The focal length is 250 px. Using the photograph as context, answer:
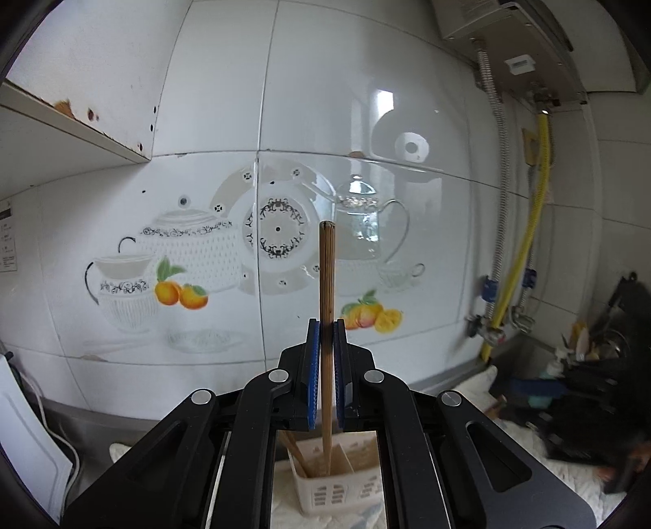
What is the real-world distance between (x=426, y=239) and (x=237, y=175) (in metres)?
0.264

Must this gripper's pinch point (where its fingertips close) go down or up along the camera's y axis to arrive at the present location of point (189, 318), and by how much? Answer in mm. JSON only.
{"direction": "down", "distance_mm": 30}

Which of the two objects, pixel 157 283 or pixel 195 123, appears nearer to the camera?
pixel 195 123

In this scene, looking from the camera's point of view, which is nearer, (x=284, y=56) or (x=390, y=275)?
(x=284, y=56)

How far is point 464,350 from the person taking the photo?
0.436 meters

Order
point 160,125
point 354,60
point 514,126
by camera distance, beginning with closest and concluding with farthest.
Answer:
1. point 160,125
2. point 354,60
3. point 514,126

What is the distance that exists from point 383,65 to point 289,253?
0.962 feet

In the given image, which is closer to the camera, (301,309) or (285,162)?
(285,162)

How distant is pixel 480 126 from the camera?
34.2cm

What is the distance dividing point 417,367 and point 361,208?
29.1cm

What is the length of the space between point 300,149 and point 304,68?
113 mm

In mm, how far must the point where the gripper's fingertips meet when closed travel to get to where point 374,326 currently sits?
227

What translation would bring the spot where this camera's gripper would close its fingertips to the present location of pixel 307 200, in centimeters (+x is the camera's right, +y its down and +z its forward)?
(-2.3, -10.5, 14.4)

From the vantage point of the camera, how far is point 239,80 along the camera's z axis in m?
0.216

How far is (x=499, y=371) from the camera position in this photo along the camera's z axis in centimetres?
47.6

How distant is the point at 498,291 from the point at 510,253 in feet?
0.283

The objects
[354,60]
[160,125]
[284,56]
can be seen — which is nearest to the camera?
[160,125]

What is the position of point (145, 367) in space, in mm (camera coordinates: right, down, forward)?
(-240, 136, 242)

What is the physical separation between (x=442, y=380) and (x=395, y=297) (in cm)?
22.3

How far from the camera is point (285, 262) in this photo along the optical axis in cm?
28.1

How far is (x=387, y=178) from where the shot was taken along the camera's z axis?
301 mm

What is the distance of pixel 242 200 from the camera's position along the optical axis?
25.1cm

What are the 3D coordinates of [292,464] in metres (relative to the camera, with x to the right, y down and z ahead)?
(-0.039, 0.225, 0.210)

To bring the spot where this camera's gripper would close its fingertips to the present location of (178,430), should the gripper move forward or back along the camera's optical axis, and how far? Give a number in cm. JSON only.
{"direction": "back", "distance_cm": 8.5}

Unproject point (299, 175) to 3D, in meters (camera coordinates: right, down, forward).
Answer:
(-0.032, -0.097, 0.266)

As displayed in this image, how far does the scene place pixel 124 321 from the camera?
0.736ft

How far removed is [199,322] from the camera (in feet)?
0.852
